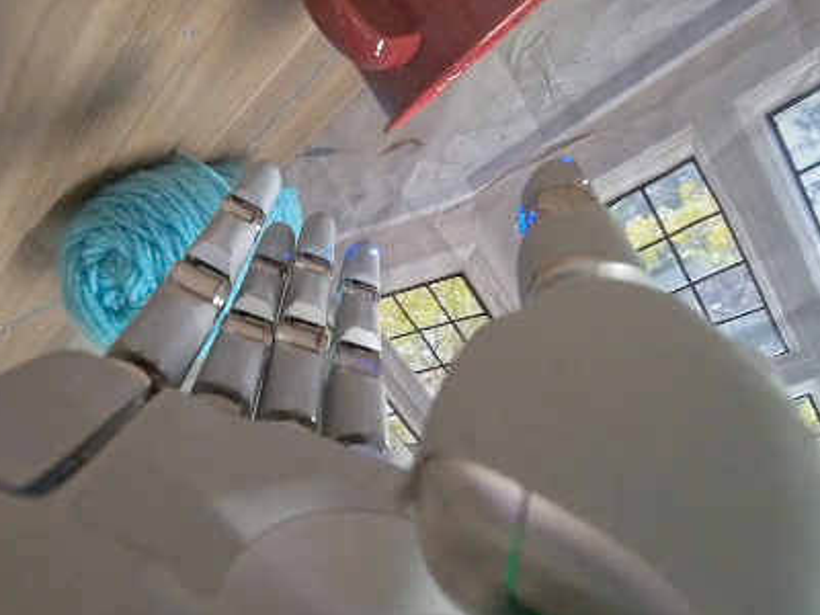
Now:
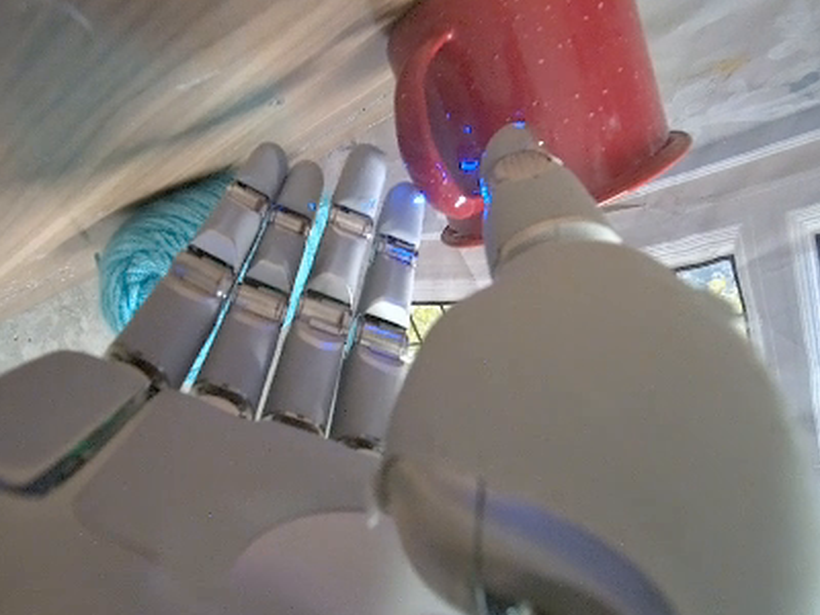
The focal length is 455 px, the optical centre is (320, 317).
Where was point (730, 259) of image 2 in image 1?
[692, 160]
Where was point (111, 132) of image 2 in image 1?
[0, 30]
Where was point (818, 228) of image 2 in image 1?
[767, 107]
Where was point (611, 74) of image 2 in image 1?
out of view
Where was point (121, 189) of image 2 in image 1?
[52, 157]
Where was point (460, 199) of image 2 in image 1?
[371, 46]
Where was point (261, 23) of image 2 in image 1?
out of view
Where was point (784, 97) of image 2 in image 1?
out of view
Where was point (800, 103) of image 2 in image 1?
out of view
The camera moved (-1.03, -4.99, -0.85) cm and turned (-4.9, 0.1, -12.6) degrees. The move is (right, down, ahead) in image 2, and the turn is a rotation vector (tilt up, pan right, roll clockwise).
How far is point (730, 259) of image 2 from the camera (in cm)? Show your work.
In image 1: (692, 160)
Lens distortion: small, but non-square pixels can throw off triangulation
Depth by eye ≈ 50.4 cm
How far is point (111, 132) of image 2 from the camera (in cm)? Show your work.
In image 1: (0, 30)
Lens distortion: small, but non-square pixels can throw off triangulation
Depth by eye ≈ 11.9 cm
